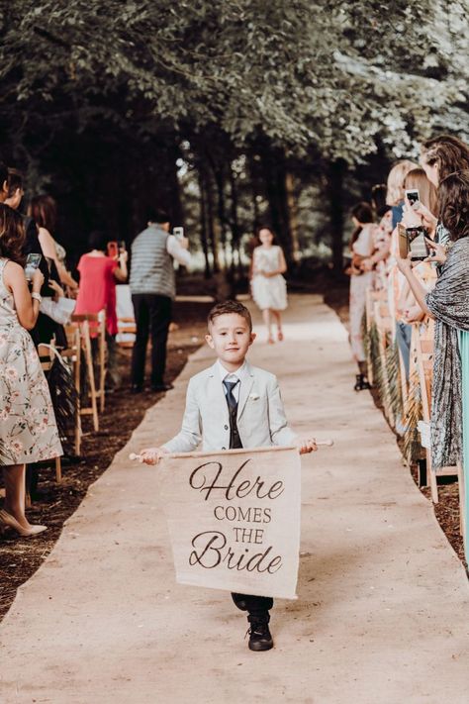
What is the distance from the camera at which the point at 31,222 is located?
7.24 m

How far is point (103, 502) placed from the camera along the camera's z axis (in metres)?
6.90

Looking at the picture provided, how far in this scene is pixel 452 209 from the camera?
15.7 feet

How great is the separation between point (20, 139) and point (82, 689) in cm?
1441

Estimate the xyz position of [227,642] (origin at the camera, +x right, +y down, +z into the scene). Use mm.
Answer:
(-30, 1168, 4426)

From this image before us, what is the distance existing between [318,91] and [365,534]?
9.03m

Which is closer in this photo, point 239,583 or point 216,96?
point 239,583

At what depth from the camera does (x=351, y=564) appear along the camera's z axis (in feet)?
17.7

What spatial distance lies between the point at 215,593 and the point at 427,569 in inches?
40.3

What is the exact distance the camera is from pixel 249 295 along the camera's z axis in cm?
2684

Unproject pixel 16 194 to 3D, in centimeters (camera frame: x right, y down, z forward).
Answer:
(-132, -95, 665)

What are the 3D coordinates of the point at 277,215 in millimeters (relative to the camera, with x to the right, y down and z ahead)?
(1201, -3811, 30656)

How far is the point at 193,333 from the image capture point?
61.4ft

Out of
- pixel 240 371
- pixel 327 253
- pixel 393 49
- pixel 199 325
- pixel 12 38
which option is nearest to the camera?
pixel 240 371

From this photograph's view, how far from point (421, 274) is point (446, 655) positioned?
326cm

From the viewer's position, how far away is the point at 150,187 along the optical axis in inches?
909

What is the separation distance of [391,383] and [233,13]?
17.6ft

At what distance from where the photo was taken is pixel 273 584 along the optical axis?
4.31m

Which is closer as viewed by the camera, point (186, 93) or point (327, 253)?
point (186, 93)

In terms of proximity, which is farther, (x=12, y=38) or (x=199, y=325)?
(x=199, y=325)

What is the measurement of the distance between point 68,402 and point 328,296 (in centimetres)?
1752

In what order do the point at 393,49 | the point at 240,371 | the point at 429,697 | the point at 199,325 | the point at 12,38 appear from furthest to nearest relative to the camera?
the point at 199,325
the point at 393,49
the point at 12,38
the point at 240,371
the point at 429,697

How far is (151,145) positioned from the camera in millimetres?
21875
